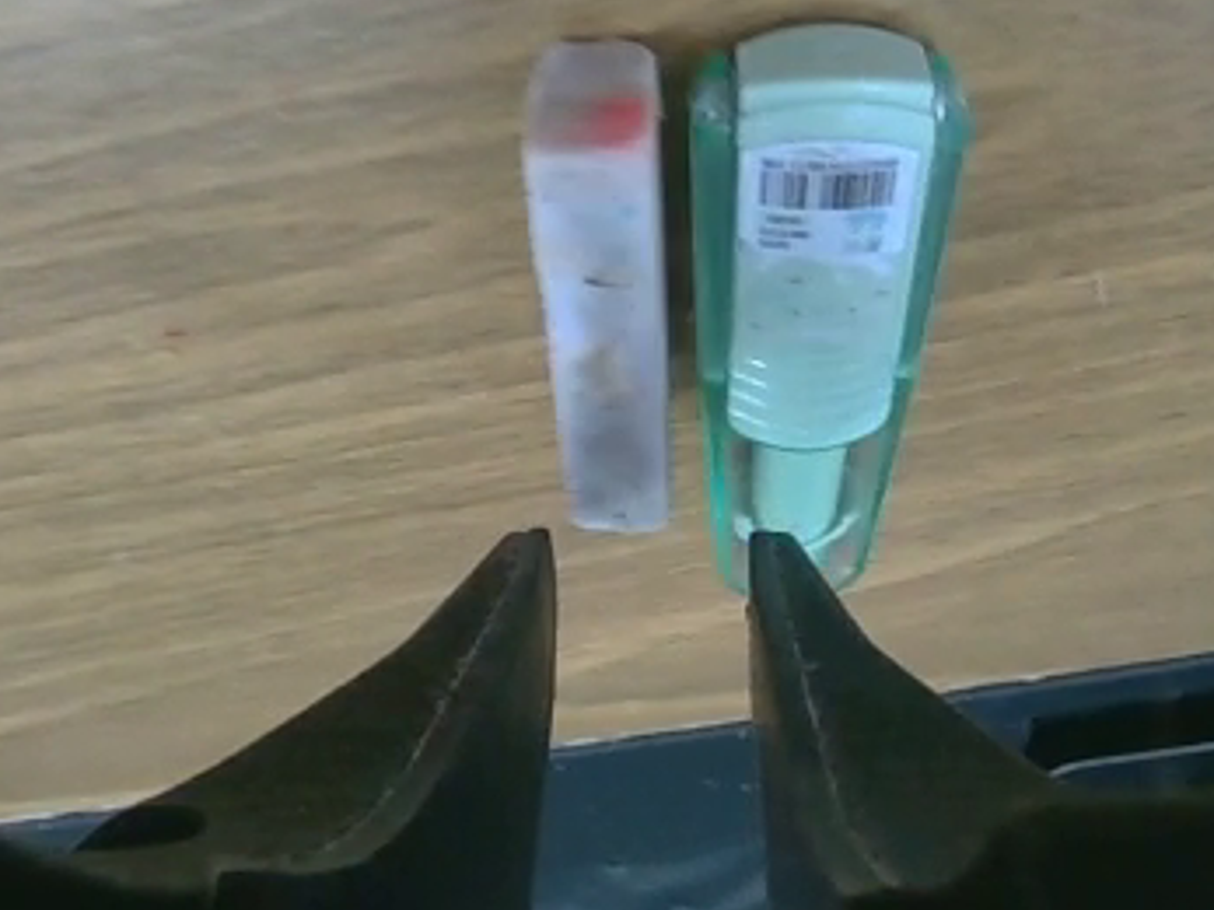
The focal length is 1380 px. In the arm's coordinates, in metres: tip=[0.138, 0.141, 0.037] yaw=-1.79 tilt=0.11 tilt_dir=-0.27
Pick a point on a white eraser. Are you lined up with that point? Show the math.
White eraser: pixel (593, 106)
Spot straight below the gripper: (650, 528)
Gap right in the image ≈ -0.004 m
Gap up in the image ≈ 0.048 m
Image right, in the arm's axes = (cos(yaw), sin(yaw)) = (cos(-1.79), sin(-1.79)) = (-0.217, -0.976)
Image up, in the arm's axes = (-sin(yaw), cos(yaw)) = (0.976, -0.217)
Move = gap right × image right + gap up × image up = -0.004 × (-0.217, -0.976) + 0.048 × (0.976, -0.217) = (0.048, -0.007) m
Goal = tip + move = (0.138, 0.141) + (0.048, -0.007) = (0.186, 0.134) m
Length of the move = √(0.048² + (-0.007)²) = 0.049 m
Lined up (within 0.02 m)? 0.049 ≥ 0.02, so no
